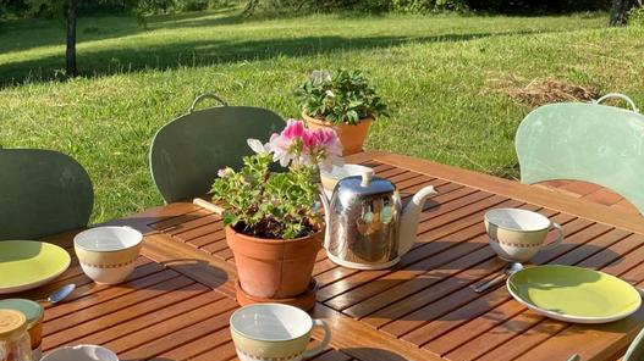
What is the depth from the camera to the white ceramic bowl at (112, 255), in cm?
148.5
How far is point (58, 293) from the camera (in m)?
1.430
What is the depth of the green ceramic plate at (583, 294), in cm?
148.3
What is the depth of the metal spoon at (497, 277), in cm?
156.9
